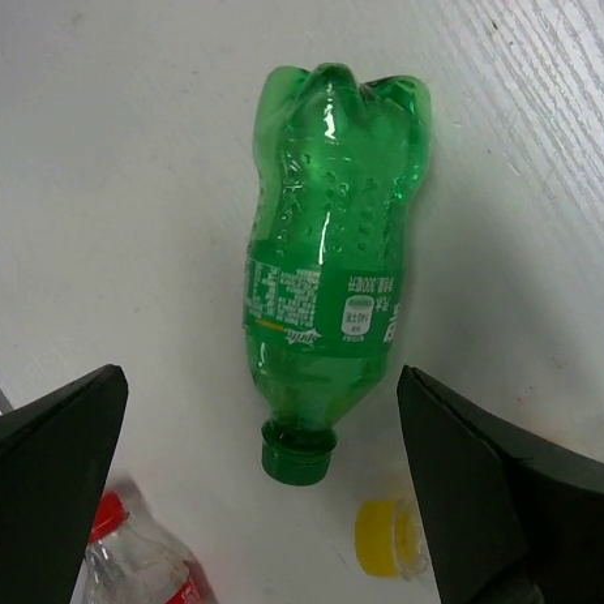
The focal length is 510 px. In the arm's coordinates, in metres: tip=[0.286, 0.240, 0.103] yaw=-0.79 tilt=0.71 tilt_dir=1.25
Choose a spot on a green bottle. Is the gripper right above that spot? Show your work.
Green bottle: pixel (342, 146)
Spot straight below the gripper: (296, 348)
Gap right in the picture ≈ 0.012 m
Gap up in the picture ≈ 0.067 m
Picture right, in the arm's axes = (cos(yaw), sin(yaw)) = (cos(-0.79), sin(-0.79)) = (0.704, -0.710)
Picture up, in the arm's axes = (-sin(yaw), cos(yaw)) = (0.710, 0.704)
Move = gap right × picture right + gap up × picture up = 0.012 × (0.704, -0.710) + 0.067 × (0.710, 0.704) = (0.056, 0.039) m
Goal = tip + move = (0.286, 0.240) + (0.056, 0.039) = (0.342, 0.279) m
Length of the move = √(0.056² + 0.039²) = 0.068 m
Lined up (within 0.02 m)? 0.068 ≥ 0.02, so no
